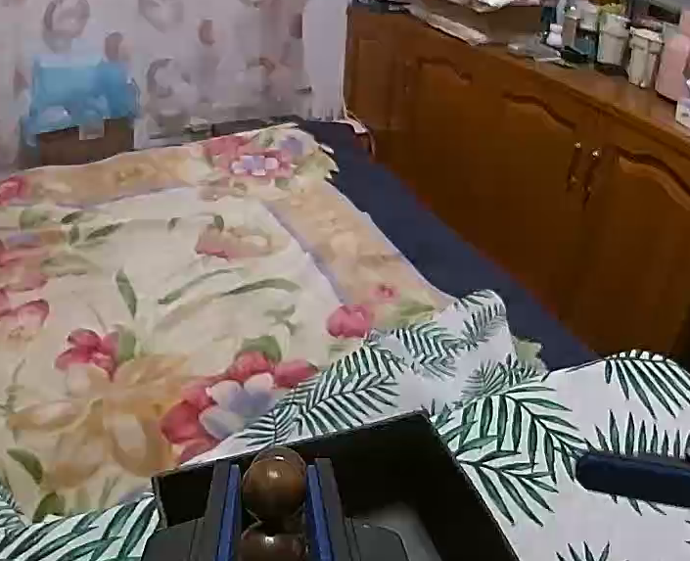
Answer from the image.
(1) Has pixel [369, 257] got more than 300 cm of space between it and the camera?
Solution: No
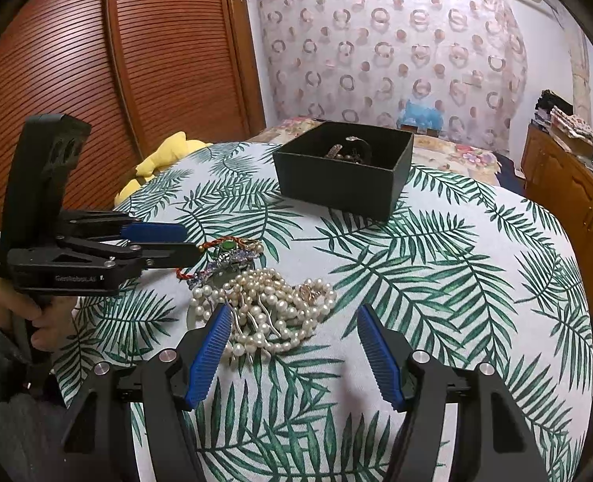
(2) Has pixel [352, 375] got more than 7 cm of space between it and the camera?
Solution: Yes
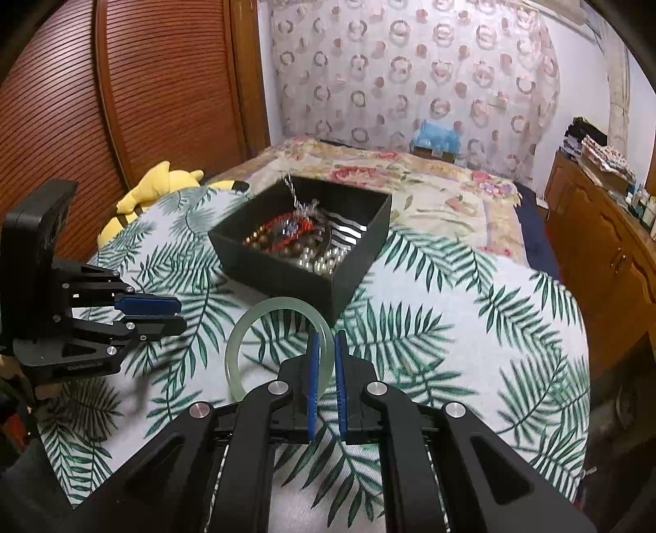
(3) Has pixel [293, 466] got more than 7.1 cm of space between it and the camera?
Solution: Yes
